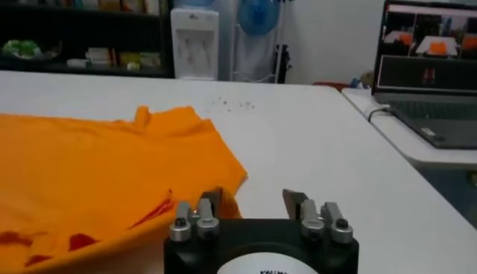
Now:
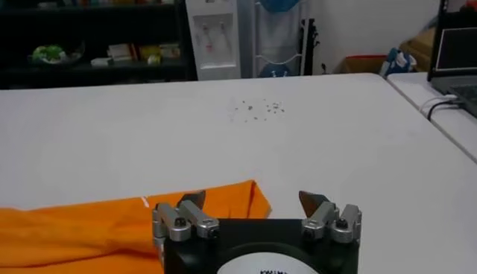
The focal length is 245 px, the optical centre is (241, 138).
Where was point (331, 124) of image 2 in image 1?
[292, 119]
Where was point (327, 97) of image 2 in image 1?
[291, 100]
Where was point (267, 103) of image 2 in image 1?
[241, 101]
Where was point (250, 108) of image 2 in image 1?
[225, 103]
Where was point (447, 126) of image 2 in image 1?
[382, 126]
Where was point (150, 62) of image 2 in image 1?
[129, 68]
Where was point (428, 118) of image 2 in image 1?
[370, 122]
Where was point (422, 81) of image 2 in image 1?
[368, 96]
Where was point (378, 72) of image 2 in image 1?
hidden
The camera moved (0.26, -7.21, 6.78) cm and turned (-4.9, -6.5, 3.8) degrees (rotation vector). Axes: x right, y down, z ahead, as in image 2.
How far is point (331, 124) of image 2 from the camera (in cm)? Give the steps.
Same point in image 1: (292, 119)
Lens distortion: small
Corrected for the turn = (292, 119) rotated by (4.9, 6.5, -3.8) degrees = (320, 92)
Parallax in y = 92 - 124 = -32 px
Pixels from centre = 92 - 138 = -46 px
Depth = (focal length * move down - pixels from centre * move ahead) / parallax = (245 * (-7.21) - (-46) * 6.78) / (-32) = (-1766.45 - (-311.88)) / (-32) = -1454.57 / (-32) = 45.5 cm
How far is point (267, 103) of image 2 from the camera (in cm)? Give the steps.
Same point in image 1: (241, 101)
Lens distortion: small
Corrected for the turn = (241, 101) rotated by (4.9, 6.5, -3.8) degrees = (266, 78)
Parallax in y = 78 - 103 = -25 px
Pixels from centre = 78 - 138 = -60 px
Depth = (focal length * move down - pixels from centre * move ahead) / parallax = (245 * (-7.21) - (-60) * 6.78) / (-25) = (-1766.45 - (-406.8)) / (-25) = -1359.65 / (-25) = 54.4 cm
